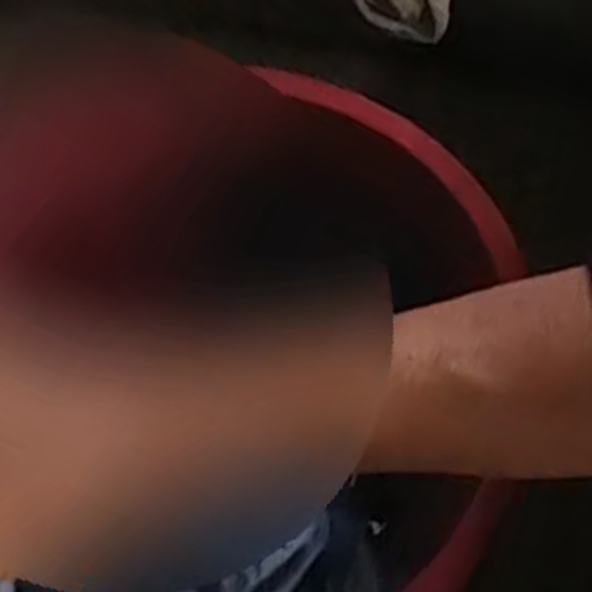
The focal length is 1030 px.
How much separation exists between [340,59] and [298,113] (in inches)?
7.43

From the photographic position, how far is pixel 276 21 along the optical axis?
0.801 m

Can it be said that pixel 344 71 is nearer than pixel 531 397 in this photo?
No

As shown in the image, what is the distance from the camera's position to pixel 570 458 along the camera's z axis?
0.309m

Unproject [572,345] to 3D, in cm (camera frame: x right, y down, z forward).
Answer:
(7.7, 1.4, 28.7)

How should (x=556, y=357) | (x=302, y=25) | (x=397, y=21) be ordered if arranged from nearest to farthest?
(x=556, y=357) → (x=397, y=21) → (x=302, y=25)

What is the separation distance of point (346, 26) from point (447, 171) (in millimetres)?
220

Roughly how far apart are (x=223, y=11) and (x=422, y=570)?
48.8 centimetres

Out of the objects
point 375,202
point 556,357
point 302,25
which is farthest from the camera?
point 302,25

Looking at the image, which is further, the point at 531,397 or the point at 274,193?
the point at 274,193

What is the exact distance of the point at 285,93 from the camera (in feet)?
2.130

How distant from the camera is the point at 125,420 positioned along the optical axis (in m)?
0.674

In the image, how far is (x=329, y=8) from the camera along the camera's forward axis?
77.3cm

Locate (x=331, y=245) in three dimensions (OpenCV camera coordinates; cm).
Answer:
(2.2, -3.1, 63.9)

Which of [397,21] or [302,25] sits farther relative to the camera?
[302,25]

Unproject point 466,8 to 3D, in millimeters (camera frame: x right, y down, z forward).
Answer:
(120, -204, 713)

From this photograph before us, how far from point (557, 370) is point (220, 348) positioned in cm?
39.5

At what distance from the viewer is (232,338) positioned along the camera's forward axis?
2.173 ft

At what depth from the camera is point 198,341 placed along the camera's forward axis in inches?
26.32

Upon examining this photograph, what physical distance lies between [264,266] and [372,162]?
9.6 cm

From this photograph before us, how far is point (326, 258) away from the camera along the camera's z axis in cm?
64.0

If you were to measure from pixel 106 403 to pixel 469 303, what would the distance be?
41.9cm

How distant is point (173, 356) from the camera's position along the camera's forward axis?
66.9cm
